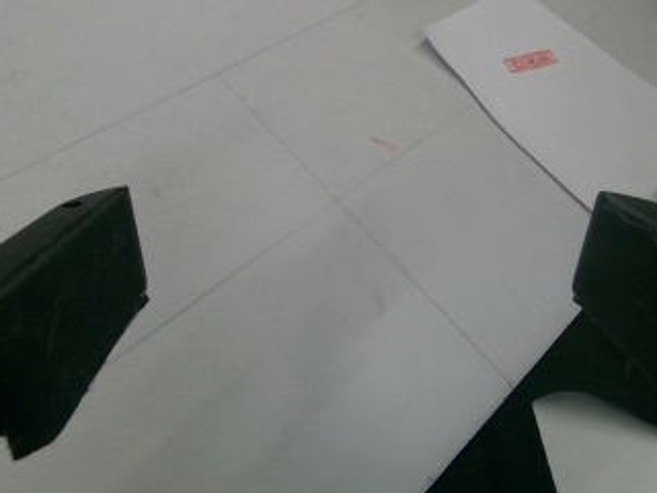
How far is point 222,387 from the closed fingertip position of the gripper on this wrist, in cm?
8.8

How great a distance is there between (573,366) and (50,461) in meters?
0.212

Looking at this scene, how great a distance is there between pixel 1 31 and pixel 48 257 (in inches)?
8.58

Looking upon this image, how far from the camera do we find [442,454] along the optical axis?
16.3 cm

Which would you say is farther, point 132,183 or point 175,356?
point 132,183

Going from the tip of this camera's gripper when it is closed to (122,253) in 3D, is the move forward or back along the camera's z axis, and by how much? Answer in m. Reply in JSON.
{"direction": "back", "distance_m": 0.025}

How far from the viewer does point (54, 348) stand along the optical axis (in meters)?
0.066

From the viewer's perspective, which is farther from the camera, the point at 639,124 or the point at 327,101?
the point at 639,124

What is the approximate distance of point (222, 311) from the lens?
17.3 cm

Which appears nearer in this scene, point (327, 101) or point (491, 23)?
point (327, 101)

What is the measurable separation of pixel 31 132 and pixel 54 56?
0.046 meters

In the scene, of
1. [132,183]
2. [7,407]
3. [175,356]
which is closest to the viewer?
[7,407]

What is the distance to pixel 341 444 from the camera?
0.159m

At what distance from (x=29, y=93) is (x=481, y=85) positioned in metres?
0.226

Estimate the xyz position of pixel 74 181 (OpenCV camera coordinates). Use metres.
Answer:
(-0.107, -0.027, 0.187)

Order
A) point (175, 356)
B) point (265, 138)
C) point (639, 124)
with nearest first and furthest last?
point (175, 356) → point (265, 138) → point (639, 124)

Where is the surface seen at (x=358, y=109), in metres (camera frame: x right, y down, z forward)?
(0.015, -0.069, 0.227)

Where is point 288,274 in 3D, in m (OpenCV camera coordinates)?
(-0.016, 0.011, 0.184)

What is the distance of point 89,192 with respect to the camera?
0.186 meters

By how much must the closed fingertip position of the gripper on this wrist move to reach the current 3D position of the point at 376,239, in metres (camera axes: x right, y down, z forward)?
(0.016, 0.001, 0.089)

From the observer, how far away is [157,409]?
155mm

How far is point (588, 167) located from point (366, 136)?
11.9 centimetres

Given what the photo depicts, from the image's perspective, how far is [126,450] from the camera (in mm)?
148

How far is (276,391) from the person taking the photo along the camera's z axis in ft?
0.536

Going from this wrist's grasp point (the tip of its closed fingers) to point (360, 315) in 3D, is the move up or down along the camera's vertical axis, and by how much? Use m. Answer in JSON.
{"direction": "down", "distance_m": 0.032}

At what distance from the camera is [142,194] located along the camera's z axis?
189mm

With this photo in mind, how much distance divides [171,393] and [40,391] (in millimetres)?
100
